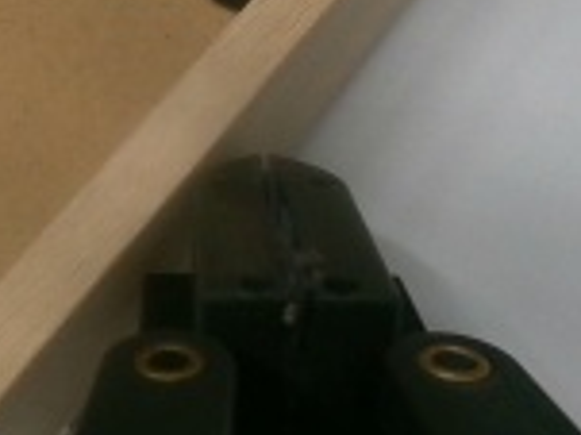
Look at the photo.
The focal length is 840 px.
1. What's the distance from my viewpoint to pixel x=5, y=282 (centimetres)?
Pixel x=5, y=282 has a depth from the camera of 8.6 cm.
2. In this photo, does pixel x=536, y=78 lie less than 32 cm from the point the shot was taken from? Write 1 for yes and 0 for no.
1
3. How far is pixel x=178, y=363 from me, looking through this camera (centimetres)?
Measured from the camera, pixel x=178, y=363 is 6.9 cm away.
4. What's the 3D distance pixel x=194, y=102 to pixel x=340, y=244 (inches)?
The direct distance between pixel x=194, y=102 and pixel x=340, y=244 works out to 1.2 in.
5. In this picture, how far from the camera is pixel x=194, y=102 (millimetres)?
The camera is separated from pixel x=194, y=102 by 97 mm.
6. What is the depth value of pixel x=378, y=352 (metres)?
Pixel x=378, y=352 appears at a camera distance of 0.073 m.
